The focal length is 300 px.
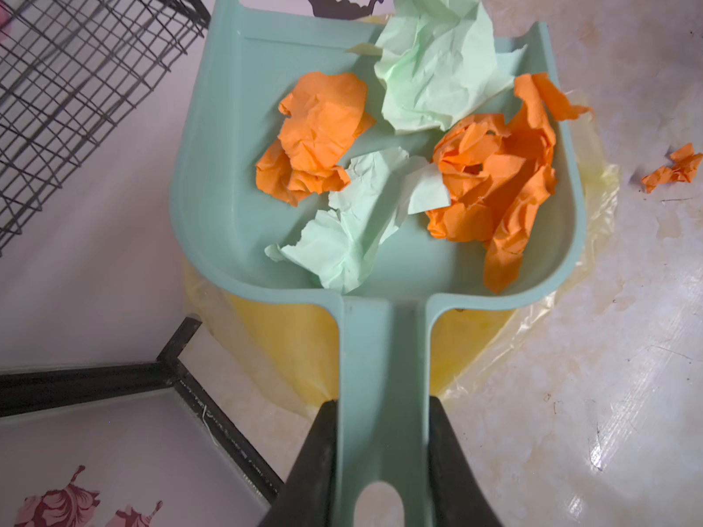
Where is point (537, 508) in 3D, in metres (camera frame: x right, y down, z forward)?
(0.215, 0.263, 0.335)

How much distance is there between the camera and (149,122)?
342 millimetres

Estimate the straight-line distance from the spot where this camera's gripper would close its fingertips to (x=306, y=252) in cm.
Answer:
6.5

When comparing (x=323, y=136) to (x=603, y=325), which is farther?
(x=603, y=325)

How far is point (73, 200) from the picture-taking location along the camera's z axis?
329 mm

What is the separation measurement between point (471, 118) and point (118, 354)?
55.8 cm

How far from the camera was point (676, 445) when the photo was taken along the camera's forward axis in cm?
30.8

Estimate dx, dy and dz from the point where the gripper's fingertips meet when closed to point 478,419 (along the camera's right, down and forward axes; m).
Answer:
(0.155, 0.137, 0.275)

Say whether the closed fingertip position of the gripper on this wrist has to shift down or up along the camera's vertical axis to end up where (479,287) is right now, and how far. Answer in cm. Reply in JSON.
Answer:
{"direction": "up", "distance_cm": 3.7}

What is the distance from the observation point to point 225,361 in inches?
19.21

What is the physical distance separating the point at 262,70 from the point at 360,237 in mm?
90

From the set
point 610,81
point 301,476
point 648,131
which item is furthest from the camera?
point 610,81

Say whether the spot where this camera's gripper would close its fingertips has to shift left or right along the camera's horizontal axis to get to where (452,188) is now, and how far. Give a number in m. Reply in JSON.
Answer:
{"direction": "right", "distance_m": 0.038}

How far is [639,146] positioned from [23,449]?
821 mm

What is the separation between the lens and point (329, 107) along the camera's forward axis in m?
0.133

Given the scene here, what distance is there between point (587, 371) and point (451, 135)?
37.7 cm

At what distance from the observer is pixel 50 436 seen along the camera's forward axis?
36.7cm

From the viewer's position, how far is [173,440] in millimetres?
456

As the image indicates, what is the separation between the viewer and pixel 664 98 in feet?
1.259

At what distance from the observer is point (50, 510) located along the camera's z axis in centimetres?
31.8

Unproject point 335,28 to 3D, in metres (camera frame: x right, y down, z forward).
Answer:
(-0.007, -0.105, 0.138)

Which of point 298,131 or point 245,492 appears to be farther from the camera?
point 245,492

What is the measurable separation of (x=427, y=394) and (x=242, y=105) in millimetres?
141

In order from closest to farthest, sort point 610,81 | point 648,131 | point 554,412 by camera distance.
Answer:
point 554,412, point 648,131, point 610,81

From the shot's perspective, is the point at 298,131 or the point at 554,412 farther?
the point at 554,412

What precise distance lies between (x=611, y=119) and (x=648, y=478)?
435 mm

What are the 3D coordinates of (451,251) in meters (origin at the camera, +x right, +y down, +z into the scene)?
(0.046, -0.005, 0.131)
